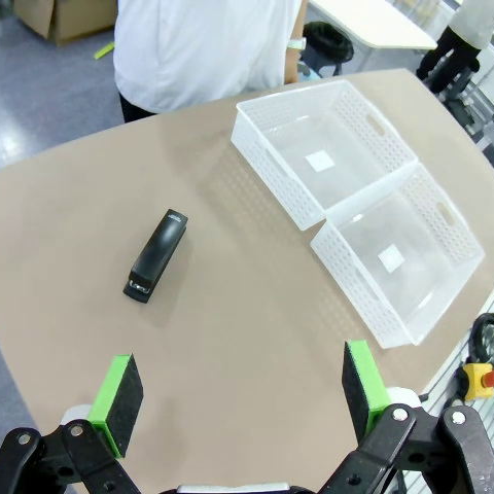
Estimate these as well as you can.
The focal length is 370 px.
The black stapler measures 3 centimetres across.
From the lens, the black stapler is about 41 centimetres away.
In camera coordinates, the small white label seen at (390, 256) has a depth of 57 centimetres.
The estimate for the length of the black stapler is 12 centimetres.
